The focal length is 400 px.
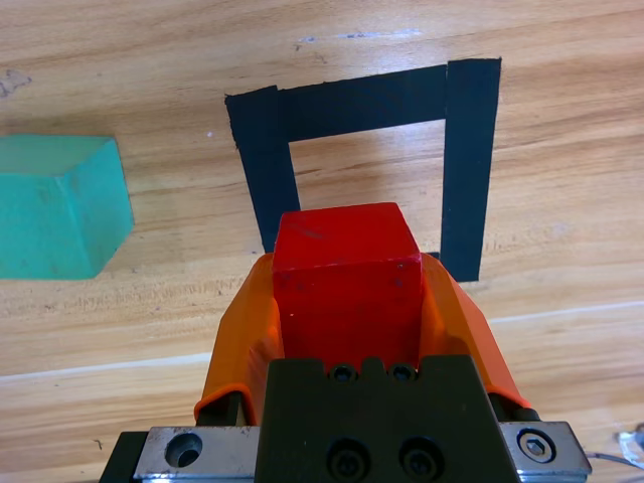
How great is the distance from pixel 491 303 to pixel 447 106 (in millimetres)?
107

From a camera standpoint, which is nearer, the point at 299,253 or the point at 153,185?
the point at 299,253

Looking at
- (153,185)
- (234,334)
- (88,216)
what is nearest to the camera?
(234,334)

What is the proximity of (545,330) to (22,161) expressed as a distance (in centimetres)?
25.0

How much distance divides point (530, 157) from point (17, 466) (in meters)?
0.363

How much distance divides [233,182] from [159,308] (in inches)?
3.20

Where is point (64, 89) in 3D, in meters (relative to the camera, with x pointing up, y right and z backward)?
(0.057, -0.094, -0.143)

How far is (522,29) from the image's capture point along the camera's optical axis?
138mm

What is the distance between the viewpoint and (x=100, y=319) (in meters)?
0.201

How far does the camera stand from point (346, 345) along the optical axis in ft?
0.394

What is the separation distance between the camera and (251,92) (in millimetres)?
146

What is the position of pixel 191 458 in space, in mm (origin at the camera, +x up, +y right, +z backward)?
(-42, -26, -78)

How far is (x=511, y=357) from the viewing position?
0.227 meters

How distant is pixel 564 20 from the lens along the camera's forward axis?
137mm

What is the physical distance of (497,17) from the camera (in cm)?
13.6

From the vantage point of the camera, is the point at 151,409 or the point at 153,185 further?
the point at 151,409

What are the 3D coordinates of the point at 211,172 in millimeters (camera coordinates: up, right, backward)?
(30, -45, -163)

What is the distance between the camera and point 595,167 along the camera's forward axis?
167 millimetres

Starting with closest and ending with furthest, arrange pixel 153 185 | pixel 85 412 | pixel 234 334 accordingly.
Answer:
1. pixel 234 334
2. pixel 153 185
3. pixel 85 412

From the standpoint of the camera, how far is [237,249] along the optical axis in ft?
0.597

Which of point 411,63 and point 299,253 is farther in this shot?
point 411,63

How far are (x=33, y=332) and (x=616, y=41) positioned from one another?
0.952ft

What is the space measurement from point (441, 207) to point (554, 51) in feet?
0.231
